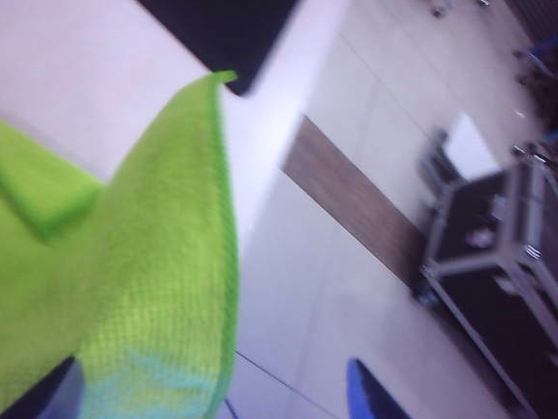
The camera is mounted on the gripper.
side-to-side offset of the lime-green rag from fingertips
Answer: Left 0.078 m.
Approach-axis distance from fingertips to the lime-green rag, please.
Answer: 0.091 m.
